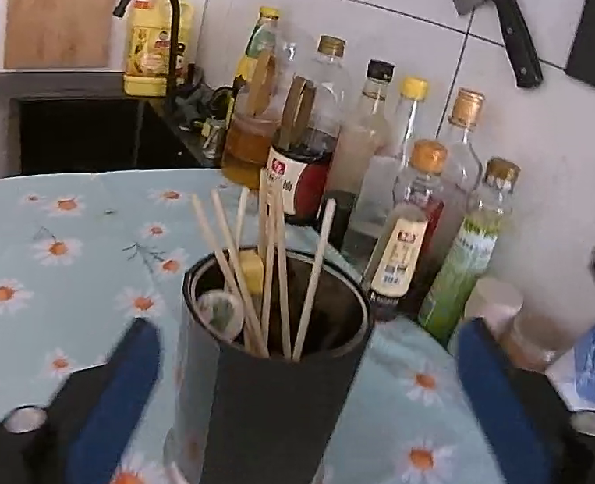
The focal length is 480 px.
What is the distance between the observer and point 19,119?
0.804 m

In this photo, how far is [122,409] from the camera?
95mm

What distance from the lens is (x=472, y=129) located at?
0.473m

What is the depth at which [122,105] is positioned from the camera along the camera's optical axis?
3.374 feet

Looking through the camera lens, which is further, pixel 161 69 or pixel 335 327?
pixel 161 69

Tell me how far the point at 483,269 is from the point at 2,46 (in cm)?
106.1

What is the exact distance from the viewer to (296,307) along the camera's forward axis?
31.4cm

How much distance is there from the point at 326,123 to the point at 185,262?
0.254m

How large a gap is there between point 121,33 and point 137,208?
61.6 centimetres

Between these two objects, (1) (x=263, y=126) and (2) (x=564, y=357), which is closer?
(2) (x=564, y=357)

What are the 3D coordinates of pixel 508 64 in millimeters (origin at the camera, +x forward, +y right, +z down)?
(452, 225, -186)

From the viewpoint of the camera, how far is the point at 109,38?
990 mm

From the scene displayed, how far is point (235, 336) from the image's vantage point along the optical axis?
0.959ft

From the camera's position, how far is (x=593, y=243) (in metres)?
0.403

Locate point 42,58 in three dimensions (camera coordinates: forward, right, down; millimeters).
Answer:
(923, -583, -402)

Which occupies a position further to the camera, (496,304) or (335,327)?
(496,304)

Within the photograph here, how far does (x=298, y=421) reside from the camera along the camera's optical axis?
0.815ft

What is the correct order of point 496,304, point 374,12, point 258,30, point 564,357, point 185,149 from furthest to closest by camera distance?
point 185,149
point 258,30
point 374,12
point 496,304
point 564,357

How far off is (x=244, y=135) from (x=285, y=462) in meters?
0.538

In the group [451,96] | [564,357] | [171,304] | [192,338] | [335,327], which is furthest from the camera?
[451,96]

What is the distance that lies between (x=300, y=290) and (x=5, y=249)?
0.376 m

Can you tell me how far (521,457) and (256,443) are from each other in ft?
0.643

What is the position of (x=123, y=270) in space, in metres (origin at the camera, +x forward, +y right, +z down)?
(0.505, -0.190, 0.033)
